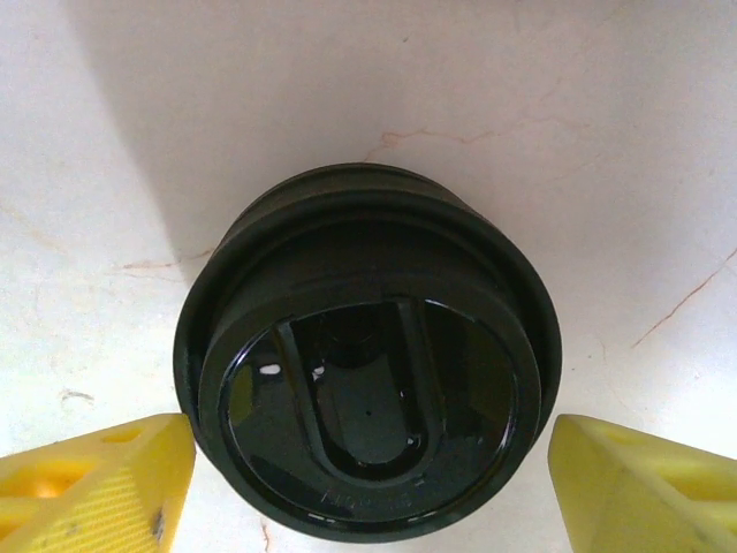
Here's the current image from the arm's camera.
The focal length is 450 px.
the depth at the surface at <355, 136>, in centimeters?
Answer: 11.9 cm
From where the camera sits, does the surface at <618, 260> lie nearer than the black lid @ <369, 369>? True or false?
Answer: false
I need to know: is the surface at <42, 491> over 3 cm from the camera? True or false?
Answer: true
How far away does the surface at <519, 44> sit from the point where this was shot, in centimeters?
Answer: 11.3 cm
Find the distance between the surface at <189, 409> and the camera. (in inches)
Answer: 4.0 in
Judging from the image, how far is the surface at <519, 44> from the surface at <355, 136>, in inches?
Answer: 1.9 in
